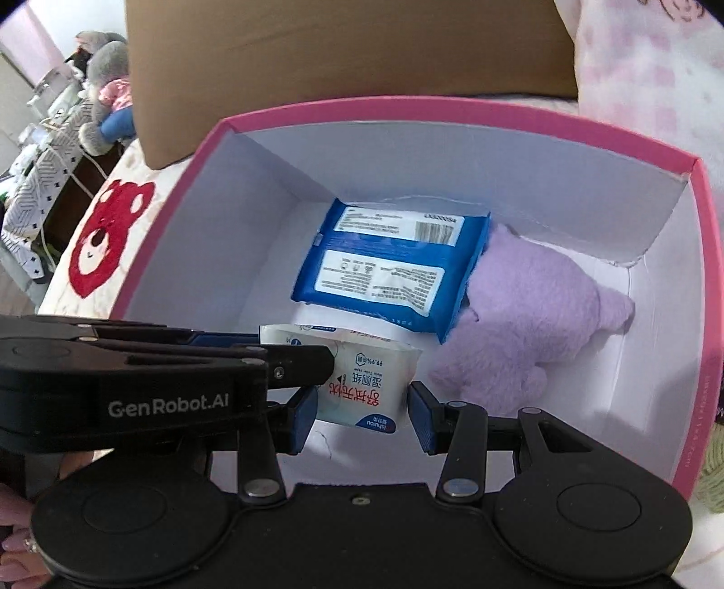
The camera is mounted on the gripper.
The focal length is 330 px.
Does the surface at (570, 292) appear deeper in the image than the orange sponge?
not found
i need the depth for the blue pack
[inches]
8.1 inches
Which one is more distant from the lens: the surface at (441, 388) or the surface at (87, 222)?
the surface at (87, 222)
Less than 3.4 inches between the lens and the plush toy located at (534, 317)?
no
